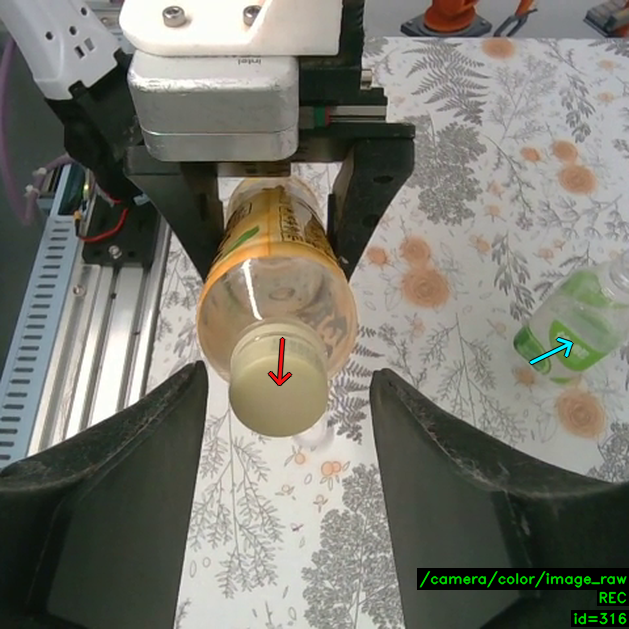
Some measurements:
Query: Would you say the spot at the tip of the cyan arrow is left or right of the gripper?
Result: From what I can see, right.
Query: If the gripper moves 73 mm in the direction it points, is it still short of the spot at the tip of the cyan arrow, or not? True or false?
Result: true
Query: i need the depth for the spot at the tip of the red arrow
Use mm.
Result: About 148 mm from the camera.
